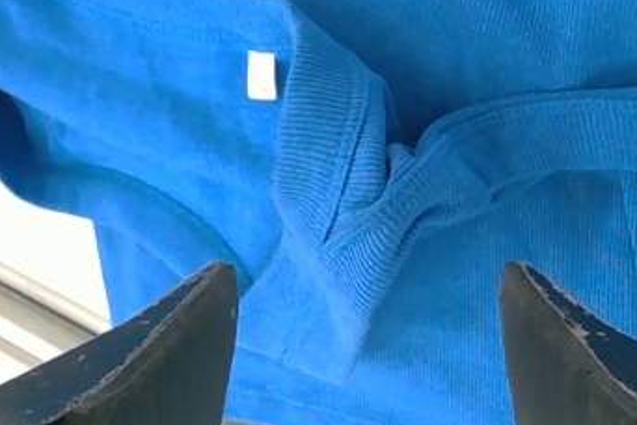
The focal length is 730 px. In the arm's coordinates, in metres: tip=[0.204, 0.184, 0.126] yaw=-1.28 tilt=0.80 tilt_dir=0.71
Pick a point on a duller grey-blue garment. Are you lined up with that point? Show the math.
Duller grey-blue garment: at (358, 12)
Going straight down, the gripper lands at: (450, 217)
Offset right in the picture ≈ -0.044 m
Offset up in the picture ≈ 0.058 m
Picture right, in the arm's axes = (cos(yaw), sin(yaw)) = (cos(-1.28), sin(-1.28)) = (0.287, -0.958)
Picture up, in the arm's axes = (-sin(yaw), cos(yaw)) = (0.958, 0.287)
Move = offset right × picture right + offset up × picture up = -0.044 × (0.287, -0.958) + 0.058 × (0.958, 0.287) = (0.043, 0.059) m
New position = tip + move = (0.204, 0.184) + (0.043, 0.059) = (0.247, 0.243) m
Length of the move = √(0.043² + 0.059²) = 0.073 m
Lined up (within 0.02 m)? 0.073 ≥ 0.02, so no
